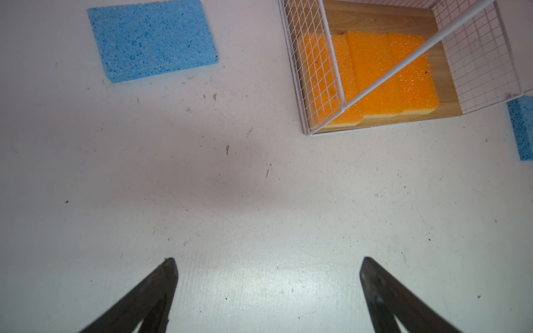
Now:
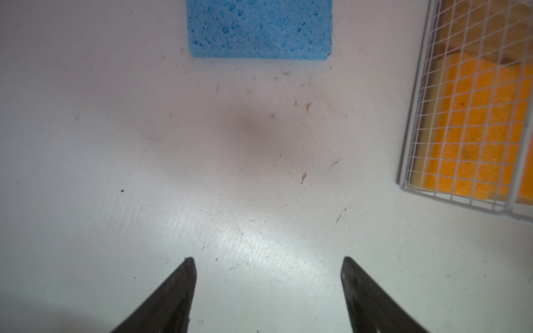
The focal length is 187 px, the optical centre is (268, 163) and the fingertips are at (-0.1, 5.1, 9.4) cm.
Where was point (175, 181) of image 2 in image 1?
[116, 180]
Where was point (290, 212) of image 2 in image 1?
[224, 179]
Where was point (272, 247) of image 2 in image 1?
[217, 213]
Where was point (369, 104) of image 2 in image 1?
[261, 84]
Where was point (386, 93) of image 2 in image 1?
[272, 73]
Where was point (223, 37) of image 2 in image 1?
[131, 62]
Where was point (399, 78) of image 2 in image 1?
[278, 62]
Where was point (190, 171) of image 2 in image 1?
[128, 169]
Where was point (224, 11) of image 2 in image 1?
[129, 46]
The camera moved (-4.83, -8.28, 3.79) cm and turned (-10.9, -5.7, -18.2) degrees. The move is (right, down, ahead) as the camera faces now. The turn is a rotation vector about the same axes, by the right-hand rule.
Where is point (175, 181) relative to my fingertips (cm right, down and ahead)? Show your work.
In image 1: (116, 180)
Lens distortion: small
With the camera's turn undone = (116, 180) rotated by (10.9, 5.7, 18.2) degrees = (149, 102)
Disparity in y = 102 - 181 = -79 px
Pixels from centre = 102 - 163 = -61 px
Depth = (focal length · move down - pixels from centre · move ahead) / disparity = (187 · (-8.28) - (-61) · 3.79) / (-79) = (-1548.36 - (-231.19)) / (-79) = -1317.17 / (-79) = 16.7 cm
Right of the camera = (x - centre x) · depth / focal length = (175 - 268) · 16.7 / 187 = -8.3 cm
Down from the camera = (y - centre y) · depth / focal length = (181 - 163) · 16.7 / 187 = 1.6 cm
Offset = (right, down, depth) - fingertips = (-8.3, 1.6, 16.7) - (-0.1, 5.1, 9.4) = (-8.2, -3.5, 7.3) cm
Would closing now pinch that exact spot? no
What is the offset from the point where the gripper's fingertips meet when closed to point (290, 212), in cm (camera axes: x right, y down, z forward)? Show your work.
In image 1: (224, 179)
Lens distortion: small
With the camera's turn undone = (224, 179) rotated by (10.9, 5.7, 18.2) degrees = (246, 132)
Disparity in y = 132 - 212 = -80 px
Pixels from centre = 132 - 163 = -31 px
Depth = (focal length · move down - pixels from centre · move ahead) / disparity = (187 · (-8.28) - (-31) · 3.79) / (-80) = (-1548.36 - (-117.49)) / (-80) = -1430.87 / (-80) = 17.9 cm
Right of the camera ≈ 2.1 cm
Down from the camera ≈ 4.4 cm
Offset = (right, down, depth) - fingertips = (2.1, 4.4, 17.9) - (-0.1, 5.1, 9.4) = (2.2, -0.7, 8.5) cm
Would closing now pinch that exact spot? no
